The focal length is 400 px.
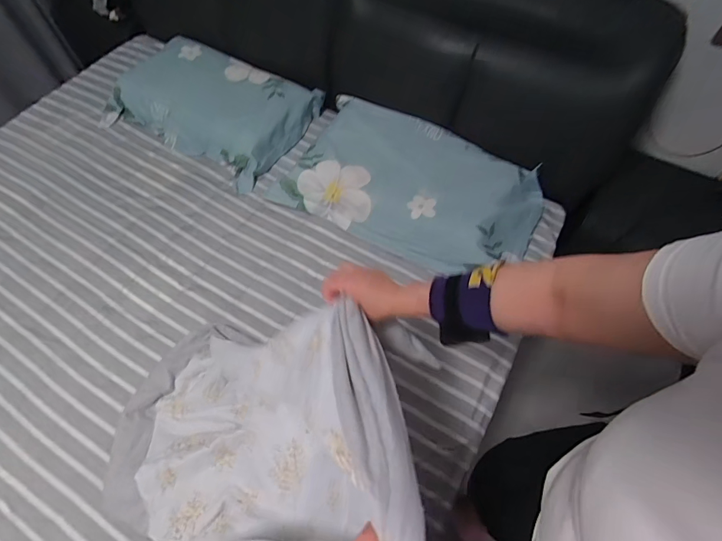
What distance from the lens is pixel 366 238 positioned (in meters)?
1.13

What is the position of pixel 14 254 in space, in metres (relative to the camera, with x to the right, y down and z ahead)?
(-0.985, -0.046, 1.135)

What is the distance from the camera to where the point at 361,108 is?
1.22 metres

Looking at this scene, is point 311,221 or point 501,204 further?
point 311,221

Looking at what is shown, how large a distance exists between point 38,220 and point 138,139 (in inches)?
15.72

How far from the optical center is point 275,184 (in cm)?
123.7

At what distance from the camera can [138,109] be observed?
138.7cm

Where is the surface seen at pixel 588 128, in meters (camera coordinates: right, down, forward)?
(0.669, -0.418, 1.175)

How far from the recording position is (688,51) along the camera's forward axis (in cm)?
99.2

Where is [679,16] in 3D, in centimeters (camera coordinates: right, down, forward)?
(75.4, -60.1, 94.4)

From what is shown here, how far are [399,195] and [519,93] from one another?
0.52 m

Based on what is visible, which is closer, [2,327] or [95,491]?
[95,491]

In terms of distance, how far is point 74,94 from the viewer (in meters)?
1.49

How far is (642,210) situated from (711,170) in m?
0.21

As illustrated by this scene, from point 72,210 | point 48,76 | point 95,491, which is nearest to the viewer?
point 95,491

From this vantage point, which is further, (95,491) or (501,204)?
(501,204)

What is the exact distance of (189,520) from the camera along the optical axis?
0.77 metres

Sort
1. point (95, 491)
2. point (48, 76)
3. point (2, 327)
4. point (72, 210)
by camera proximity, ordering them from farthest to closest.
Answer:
point (48, 76), point (72, 210), point (2, 327), point (95, 491)

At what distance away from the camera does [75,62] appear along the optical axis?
2130 mm

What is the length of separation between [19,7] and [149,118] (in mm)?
1232

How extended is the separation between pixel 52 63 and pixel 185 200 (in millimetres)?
1613

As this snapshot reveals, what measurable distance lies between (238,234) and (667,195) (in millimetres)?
1259

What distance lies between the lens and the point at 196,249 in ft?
3.71
